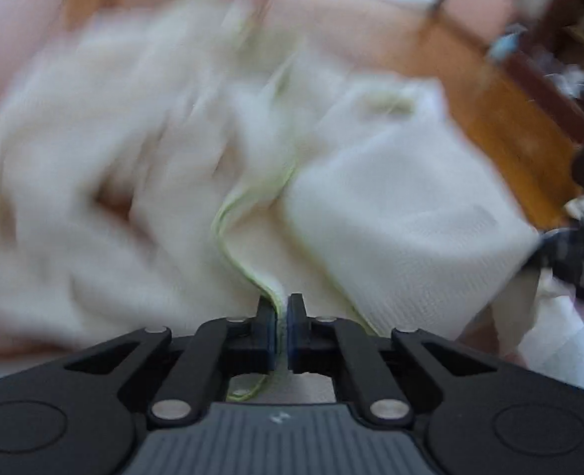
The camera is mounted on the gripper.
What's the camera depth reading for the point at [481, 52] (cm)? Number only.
98.3
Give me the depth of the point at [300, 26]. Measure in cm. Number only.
61.3
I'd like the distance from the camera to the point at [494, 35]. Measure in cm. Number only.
92.0
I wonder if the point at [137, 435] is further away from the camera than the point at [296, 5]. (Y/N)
N
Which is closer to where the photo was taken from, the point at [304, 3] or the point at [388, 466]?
point at [388, 466]
